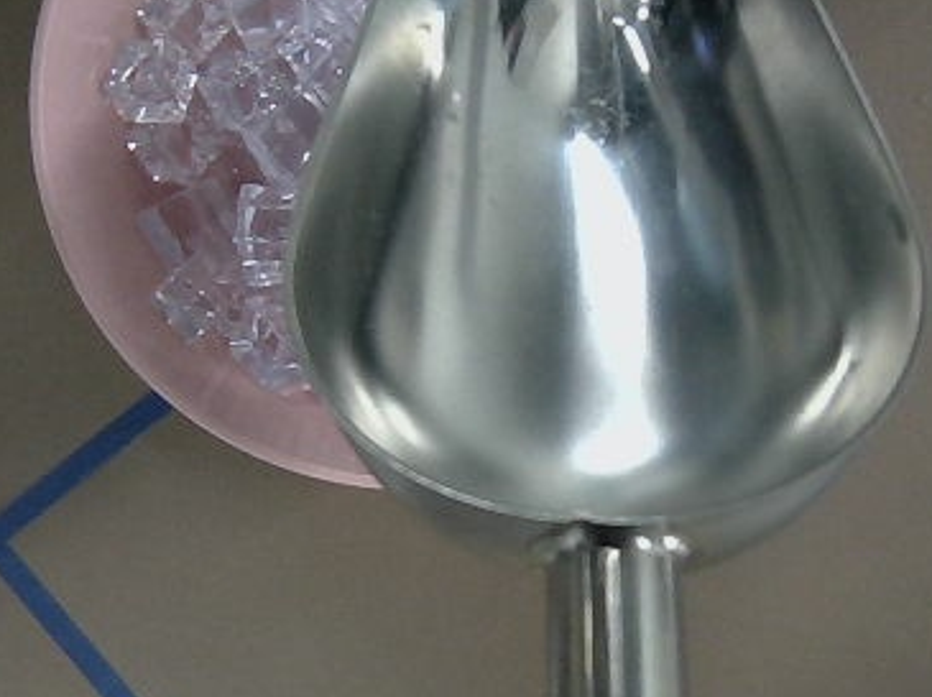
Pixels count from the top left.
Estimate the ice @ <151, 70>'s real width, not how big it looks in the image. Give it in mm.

26 mm.

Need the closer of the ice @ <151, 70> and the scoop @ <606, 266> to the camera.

The scoop.

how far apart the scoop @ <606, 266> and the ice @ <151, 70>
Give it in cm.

22.8 cm.

